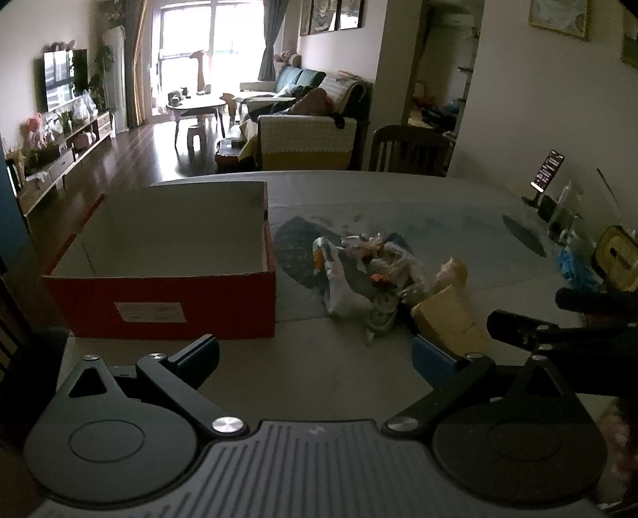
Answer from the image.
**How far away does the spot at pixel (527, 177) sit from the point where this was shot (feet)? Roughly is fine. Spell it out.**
Three feet

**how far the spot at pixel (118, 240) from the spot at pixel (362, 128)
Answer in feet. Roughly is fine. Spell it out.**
Seven feet

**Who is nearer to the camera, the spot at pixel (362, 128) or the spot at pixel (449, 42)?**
The spot at pixel (362, 128)

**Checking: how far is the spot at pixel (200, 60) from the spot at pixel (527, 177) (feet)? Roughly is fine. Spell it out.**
Fifteen feet

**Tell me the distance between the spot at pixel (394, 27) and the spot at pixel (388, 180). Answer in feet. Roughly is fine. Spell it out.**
Six feet

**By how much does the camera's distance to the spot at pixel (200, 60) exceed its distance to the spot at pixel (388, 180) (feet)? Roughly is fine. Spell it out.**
Nine feet

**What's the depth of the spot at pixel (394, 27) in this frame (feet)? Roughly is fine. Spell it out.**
Five feet

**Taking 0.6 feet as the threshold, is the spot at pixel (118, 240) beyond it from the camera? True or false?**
True

